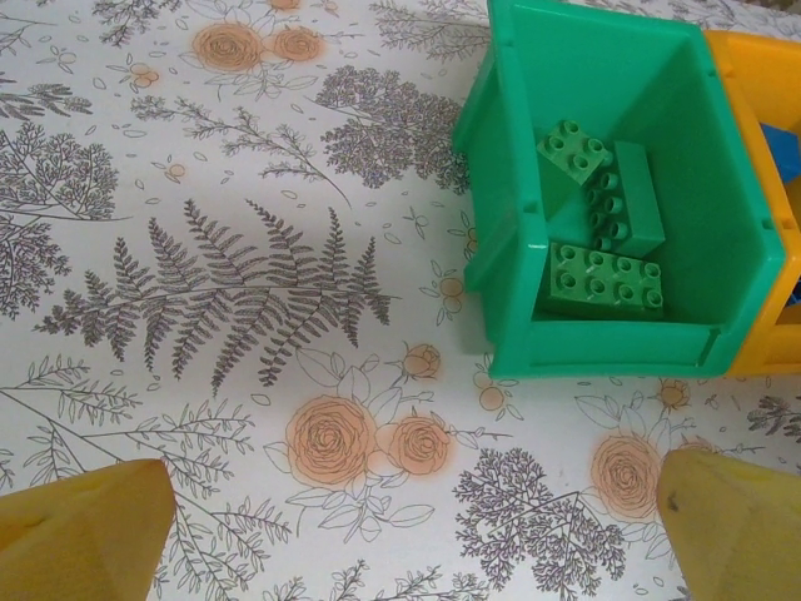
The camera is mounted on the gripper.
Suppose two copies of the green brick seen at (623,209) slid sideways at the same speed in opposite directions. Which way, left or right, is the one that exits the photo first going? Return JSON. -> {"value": "right"}
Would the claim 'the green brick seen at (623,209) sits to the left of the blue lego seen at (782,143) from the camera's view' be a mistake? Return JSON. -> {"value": "no"}
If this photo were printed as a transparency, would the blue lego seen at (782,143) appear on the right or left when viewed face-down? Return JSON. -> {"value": "left"}
